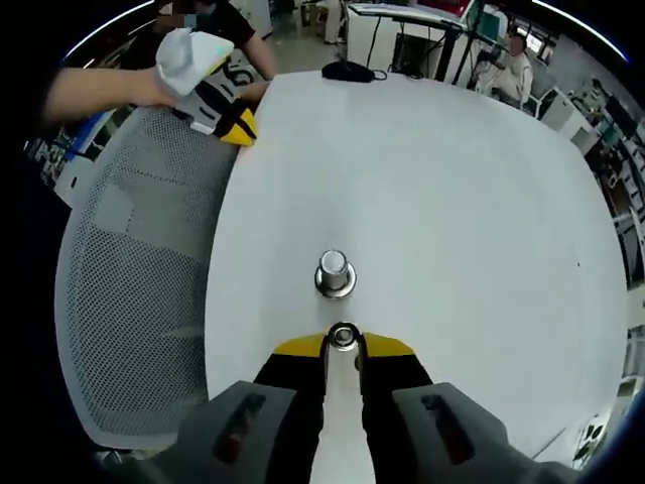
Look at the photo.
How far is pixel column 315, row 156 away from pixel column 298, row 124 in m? 0.082 meters
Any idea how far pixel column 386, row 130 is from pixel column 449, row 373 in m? 0.328 meters
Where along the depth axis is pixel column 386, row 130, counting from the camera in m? 0.284 meters
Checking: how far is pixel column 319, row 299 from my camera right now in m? 0.193 meters
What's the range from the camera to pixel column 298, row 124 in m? 0.290 meters
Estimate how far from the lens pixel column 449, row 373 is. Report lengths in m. 0.161 meters
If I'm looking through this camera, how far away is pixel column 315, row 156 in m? 0.261 meters
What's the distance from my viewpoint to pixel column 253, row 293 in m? 0.194 meters
